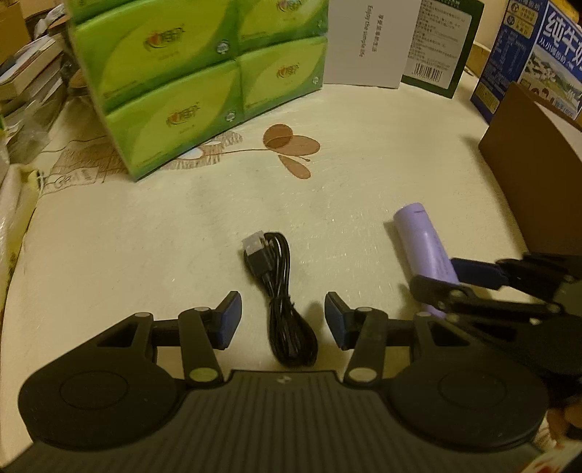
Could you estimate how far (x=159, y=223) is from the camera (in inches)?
8.25

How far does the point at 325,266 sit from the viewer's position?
19.5 cm

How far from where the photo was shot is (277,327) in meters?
0.162

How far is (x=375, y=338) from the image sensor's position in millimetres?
78

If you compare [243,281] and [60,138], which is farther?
[60,138]

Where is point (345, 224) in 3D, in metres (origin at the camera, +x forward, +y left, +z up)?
(0.215, -0.050, 0.006)

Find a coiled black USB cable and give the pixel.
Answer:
[282,291]

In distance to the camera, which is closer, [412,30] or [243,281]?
[243,281]

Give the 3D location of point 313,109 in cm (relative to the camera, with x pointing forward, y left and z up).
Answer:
(30.2, -3.6, 14.6)

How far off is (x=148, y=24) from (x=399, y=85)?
14.97 inches

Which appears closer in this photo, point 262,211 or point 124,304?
point 124,304

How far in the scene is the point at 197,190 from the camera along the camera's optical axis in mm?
229

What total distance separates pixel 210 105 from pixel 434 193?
0.778 feet

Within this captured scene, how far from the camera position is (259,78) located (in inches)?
9.83

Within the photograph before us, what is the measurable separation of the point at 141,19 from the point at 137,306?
0.211m

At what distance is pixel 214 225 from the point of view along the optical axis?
21.0 centimetres

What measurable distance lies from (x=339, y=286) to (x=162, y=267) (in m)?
0.131

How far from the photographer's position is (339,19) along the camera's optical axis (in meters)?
0.259
